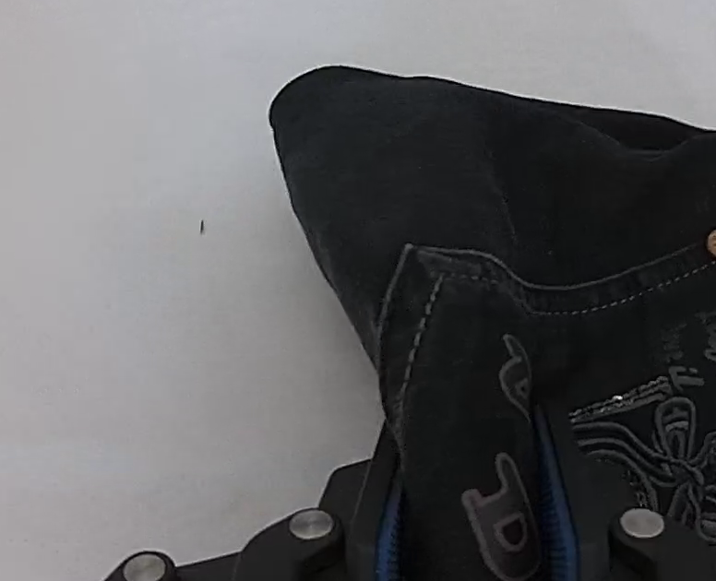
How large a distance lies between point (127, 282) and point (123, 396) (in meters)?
0.044

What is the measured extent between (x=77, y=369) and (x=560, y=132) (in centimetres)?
17.6

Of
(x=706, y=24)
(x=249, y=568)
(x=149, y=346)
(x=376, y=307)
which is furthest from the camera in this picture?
(x=706, y=24)

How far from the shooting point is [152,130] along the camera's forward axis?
240mm

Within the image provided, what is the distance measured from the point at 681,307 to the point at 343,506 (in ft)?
0.342

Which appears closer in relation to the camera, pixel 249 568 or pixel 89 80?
pixel 249 568

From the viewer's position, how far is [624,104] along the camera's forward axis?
223mm

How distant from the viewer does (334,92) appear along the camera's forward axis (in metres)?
0.167

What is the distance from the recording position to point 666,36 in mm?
257

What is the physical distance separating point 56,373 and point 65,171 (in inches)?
4.06

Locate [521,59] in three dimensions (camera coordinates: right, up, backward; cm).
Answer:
(7.5, 11.1, -24.7)

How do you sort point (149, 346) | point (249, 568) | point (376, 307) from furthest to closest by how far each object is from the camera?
point (149, 346) > point (376, 307) > point (249, 568)

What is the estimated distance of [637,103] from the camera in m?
0.223

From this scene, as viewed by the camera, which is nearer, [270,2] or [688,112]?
[688,112]

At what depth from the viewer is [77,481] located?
153 mm

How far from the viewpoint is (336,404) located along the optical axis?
0.160 meters

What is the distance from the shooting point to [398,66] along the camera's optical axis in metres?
0.249

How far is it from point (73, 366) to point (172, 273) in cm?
4.8

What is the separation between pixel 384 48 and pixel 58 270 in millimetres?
179

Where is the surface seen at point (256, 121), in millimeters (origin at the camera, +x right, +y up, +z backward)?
(-45, 72, -236)

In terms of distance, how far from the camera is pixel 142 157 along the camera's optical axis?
0.756 ft

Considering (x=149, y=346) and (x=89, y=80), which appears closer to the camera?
(x=149, y=346)

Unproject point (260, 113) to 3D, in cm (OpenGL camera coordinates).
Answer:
(-4.5, 7.6, -23.8)
